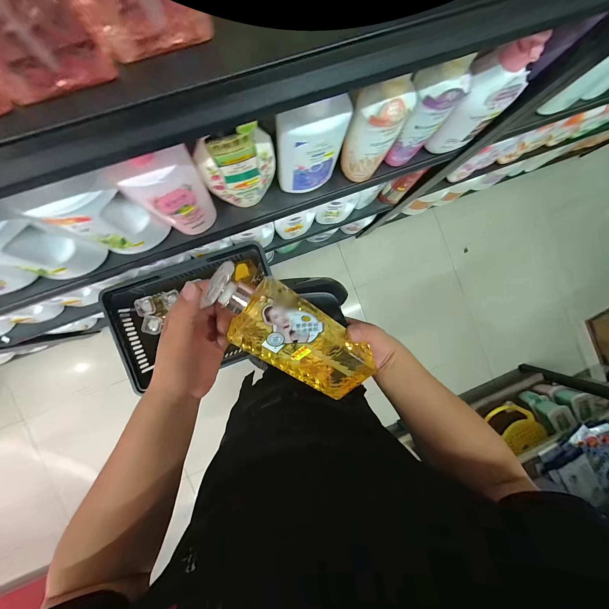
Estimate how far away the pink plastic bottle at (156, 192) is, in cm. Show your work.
Endpoints: (149, 153), (191, 235)
Actual size ~ 15.2 cm
Apparent size = sqrt((191 - 149)**2 + (235 - 153)**2) = 92 px
Focal length ~ 260 px
Depth = focal length * actual size / apparent size = 260 * 15.2 / 92 = 43.0 cm
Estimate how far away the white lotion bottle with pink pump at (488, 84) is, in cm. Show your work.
Endpoints: (425, 149), (551, 30)
Actual size ~ 30.9 cm
Apparent size = sqrt((551 - 425)**2 + (149 - 30)**2) = 173 px
Depth = focal length * actual size / apparent size = 260 * 30.9 / 173 = 46.4 cm
